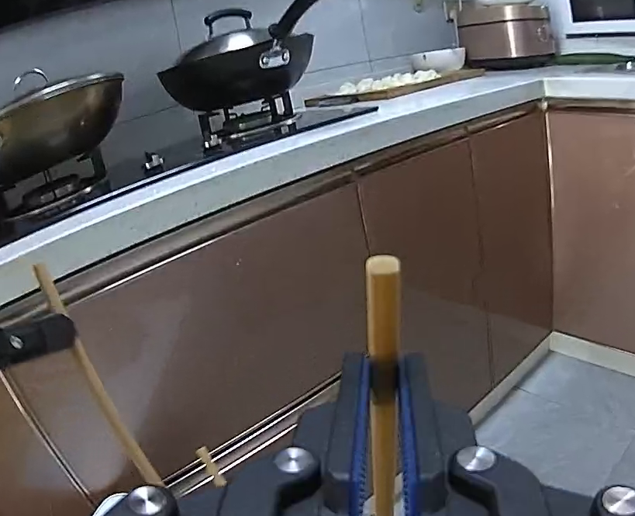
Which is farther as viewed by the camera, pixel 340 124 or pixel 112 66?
pixel 112 66

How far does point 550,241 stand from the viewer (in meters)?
1.116

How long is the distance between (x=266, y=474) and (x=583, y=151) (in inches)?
43.33

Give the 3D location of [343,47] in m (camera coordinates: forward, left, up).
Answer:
(1.295, -0.064, 0.611)

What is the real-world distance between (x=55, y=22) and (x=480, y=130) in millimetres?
950

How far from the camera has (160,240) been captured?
0.555m

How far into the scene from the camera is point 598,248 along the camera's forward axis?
101.2cm

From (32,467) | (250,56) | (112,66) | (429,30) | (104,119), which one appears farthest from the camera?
(429,30)

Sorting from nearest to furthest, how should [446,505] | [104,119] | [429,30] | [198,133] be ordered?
1. [446,505]
2. [104,119]
3. [198,133]
4. [429,30]

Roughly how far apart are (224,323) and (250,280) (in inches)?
2.69

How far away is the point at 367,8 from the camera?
1.311 meters

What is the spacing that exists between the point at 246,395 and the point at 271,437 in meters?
0.093

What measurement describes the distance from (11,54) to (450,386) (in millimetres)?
1204

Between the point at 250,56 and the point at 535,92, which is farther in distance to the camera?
the point at 535,92

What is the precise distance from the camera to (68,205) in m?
0.630

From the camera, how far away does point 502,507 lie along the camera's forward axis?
65 mm

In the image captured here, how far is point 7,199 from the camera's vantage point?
0.689 meters

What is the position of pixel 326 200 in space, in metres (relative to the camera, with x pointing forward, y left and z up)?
(0.687, -0.013, 0.083)

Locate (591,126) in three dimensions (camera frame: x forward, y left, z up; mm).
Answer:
(905, -605, 295)

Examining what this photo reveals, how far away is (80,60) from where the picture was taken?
907 mm

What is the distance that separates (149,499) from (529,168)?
3.540ft

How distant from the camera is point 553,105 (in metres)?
0.965

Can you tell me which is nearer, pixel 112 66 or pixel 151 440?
pixel 151 440
